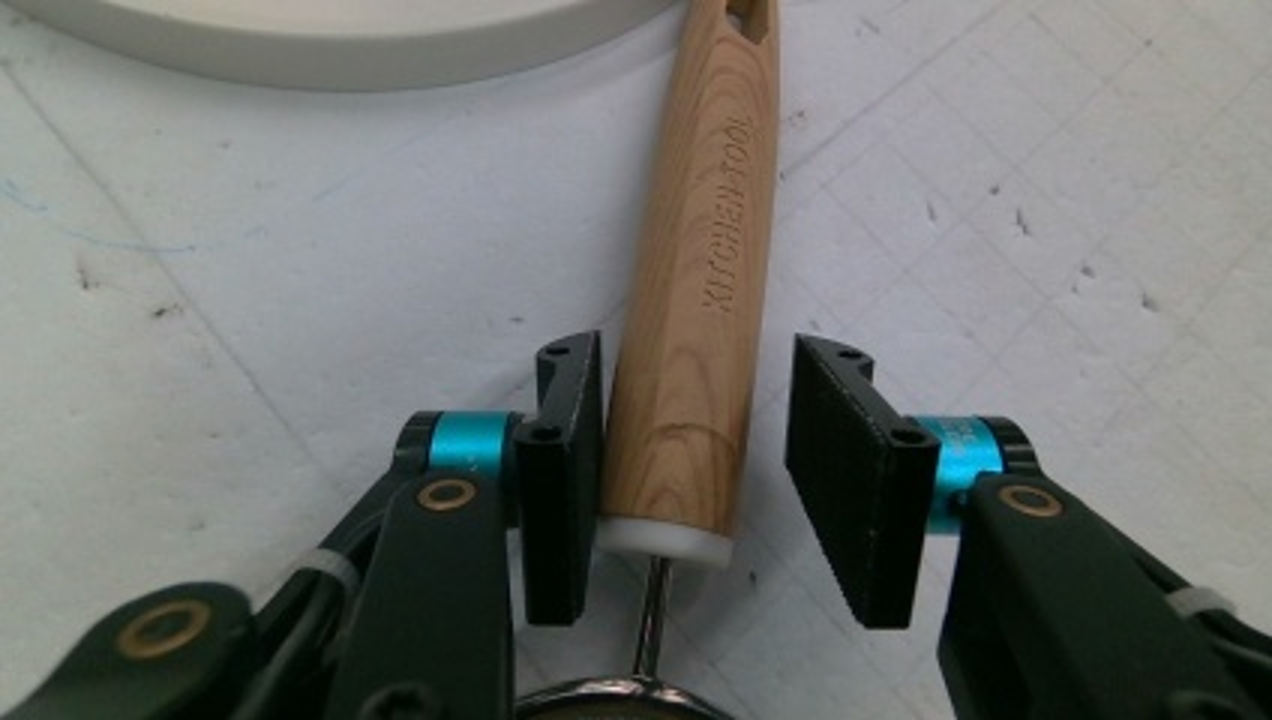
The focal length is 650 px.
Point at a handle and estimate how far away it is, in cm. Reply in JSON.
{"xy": [691, 337], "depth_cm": 8.7}
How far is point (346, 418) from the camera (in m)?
0.104
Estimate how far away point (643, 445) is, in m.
0.083
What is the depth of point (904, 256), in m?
0.128
